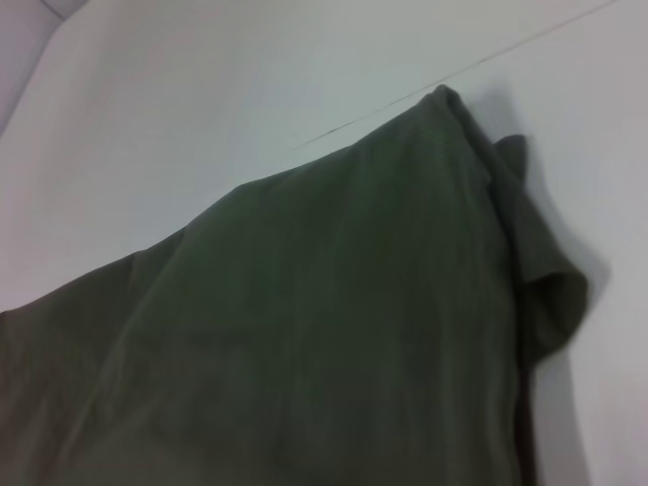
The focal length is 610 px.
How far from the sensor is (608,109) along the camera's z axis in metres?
0.289

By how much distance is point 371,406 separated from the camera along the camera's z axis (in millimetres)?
282

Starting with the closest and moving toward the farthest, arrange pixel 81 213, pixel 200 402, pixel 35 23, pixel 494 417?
pixel 494 417 < pixel 200 402 < pixel 81 213 < pixel 35 23

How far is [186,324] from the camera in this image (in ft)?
1.351

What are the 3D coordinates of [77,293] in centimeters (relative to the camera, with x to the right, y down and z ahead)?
(-22.0, 4.2, 53.8)

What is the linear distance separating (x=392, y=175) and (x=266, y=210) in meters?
0.098

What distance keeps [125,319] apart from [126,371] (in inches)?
1.94

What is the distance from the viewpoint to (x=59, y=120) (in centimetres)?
83.5

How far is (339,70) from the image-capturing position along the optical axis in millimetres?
454

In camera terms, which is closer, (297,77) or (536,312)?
(536,312)

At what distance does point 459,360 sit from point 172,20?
628 millimetres

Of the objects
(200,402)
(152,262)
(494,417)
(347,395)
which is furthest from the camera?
(152,262)

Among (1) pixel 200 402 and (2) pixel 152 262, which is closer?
(1) pixel 200 402

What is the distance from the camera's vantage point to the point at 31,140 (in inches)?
34.37

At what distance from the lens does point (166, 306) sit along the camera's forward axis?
43.7 cm

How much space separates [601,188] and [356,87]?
206 millimetres

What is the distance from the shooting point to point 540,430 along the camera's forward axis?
9.26 inches

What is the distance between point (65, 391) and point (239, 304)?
0.584 ft

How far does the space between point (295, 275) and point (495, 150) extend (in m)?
0.134

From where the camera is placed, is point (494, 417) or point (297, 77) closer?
point (494, 417)

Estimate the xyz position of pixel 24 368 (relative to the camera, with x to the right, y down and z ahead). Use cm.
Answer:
(-25.5, 10.3, 51.9)

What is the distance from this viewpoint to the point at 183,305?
0.424 metres

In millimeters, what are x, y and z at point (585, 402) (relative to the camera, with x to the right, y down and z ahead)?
(95, 58, 230)
